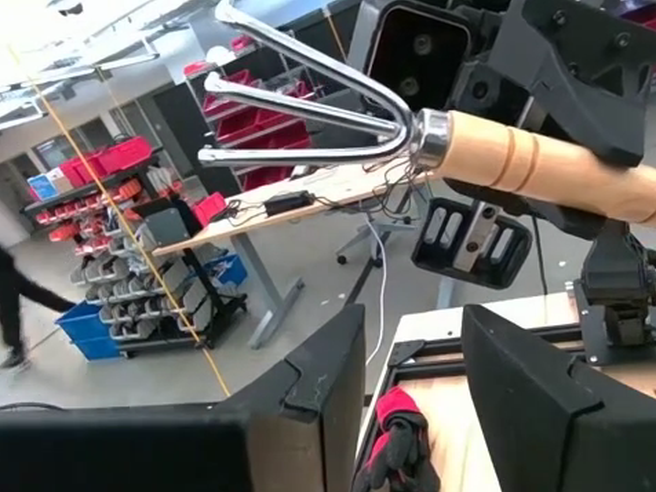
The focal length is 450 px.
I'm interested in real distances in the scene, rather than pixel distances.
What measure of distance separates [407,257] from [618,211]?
2991 mm

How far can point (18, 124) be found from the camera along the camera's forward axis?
545.2 cm

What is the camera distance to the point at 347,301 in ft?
9.449

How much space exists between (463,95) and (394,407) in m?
0.531

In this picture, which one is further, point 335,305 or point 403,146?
point 335,305

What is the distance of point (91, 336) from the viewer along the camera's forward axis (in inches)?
138.24

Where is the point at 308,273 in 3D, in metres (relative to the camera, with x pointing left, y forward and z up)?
(0.144, 3.501, -0.215)

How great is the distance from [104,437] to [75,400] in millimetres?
3701

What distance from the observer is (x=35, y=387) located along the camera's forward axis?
11.886ft

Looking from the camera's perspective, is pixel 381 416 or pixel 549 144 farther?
pixel 381 416

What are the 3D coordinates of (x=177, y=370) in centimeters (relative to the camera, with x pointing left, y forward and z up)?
(96.2, 297.6, -80.2)

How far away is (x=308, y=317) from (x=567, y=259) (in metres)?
1.603

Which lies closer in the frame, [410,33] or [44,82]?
[410,33]

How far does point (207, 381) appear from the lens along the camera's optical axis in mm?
2709

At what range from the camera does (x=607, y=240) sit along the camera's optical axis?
1.732ft

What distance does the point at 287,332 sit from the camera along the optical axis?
2.849 metres

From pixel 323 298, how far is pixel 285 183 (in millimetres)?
828

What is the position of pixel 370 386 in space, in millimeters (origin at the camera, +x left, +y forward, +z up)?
(-202, 2083, -663)

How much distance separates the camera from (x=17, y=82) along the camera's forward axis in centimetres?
506.9

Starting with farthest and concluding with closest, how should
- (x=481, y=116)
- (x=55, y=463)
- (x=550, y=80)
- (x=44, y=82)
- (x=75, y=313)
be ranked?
1. (x=44, y=82)
2. (x=75, y=313)
3. (x=481, y=116)
4. (x=550, y=80)
5. (x=55, y=463)

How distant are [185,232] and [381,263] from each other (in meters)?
1.300

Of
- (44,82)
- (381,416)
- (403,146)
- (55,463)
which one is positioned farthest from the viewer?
(44,82)

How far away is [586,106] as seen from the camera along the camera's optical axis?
0.404 ft
